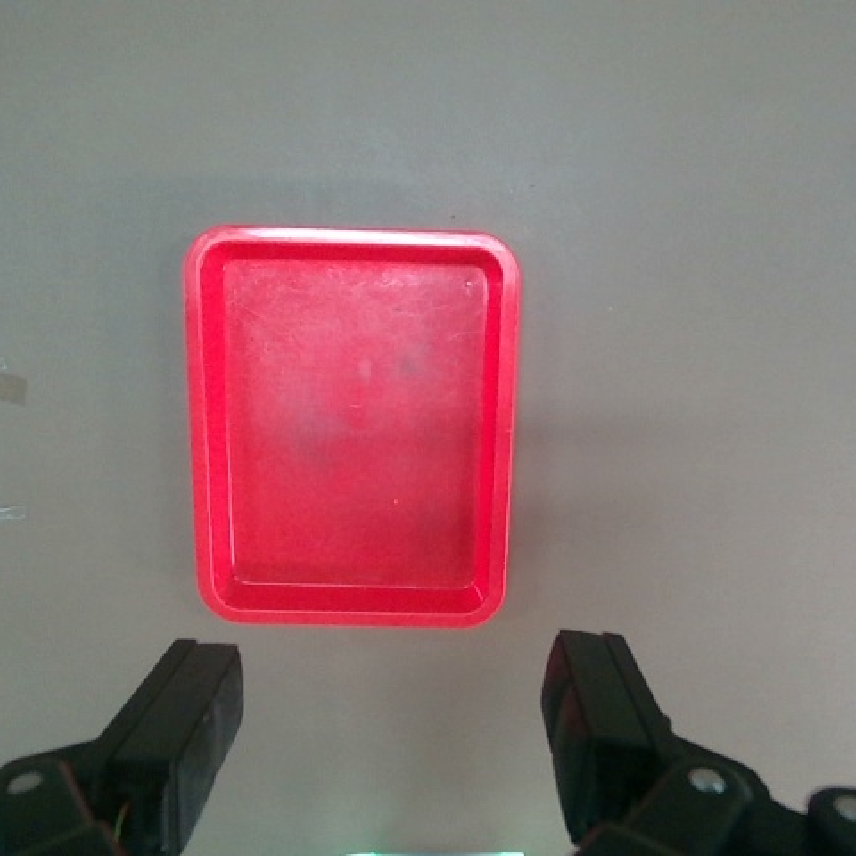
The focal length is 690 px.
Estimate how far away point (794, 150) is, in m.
0.555
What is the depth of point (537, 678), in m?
0.643
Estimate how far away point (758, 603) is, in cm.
63.1
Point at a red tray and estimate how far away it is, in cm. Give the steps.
Pixel: (353, 355)
Edges: (344, 623), (353, 231)
Apparent size = √((353 - 344)² + (623 - 231)²) = 392 px
Real size ≈ 33.0 cm
Depth = focal length × real size / apparent size = 690 × 33.0 / 392 = 58.1 cm
